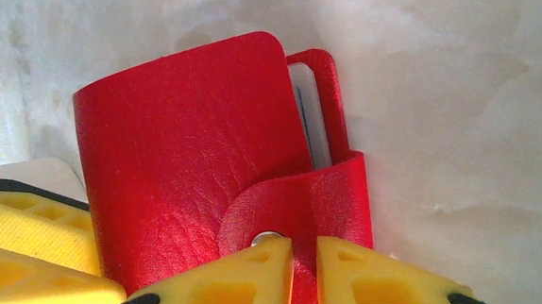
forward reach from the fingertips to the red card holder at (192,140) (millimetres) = 16
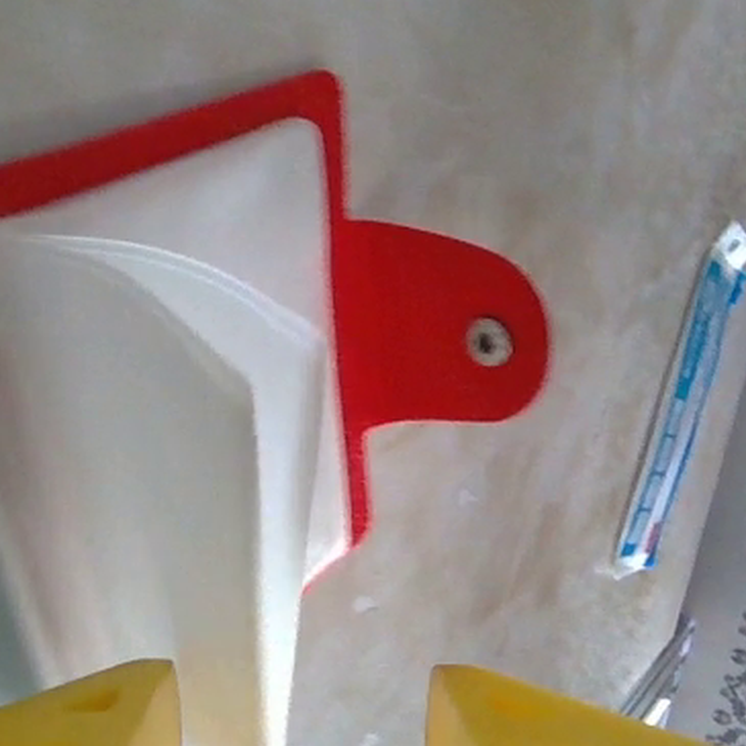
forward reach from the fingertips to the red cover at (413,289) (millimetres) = 82
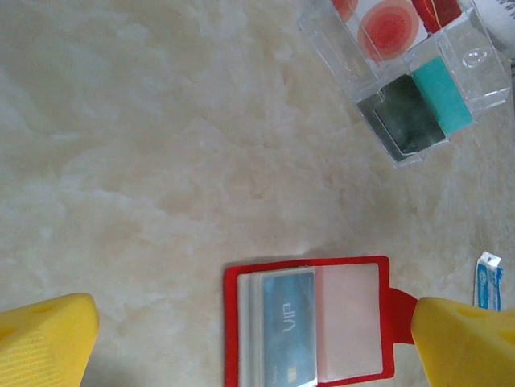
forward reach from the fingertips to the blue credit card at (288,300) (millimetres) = 116
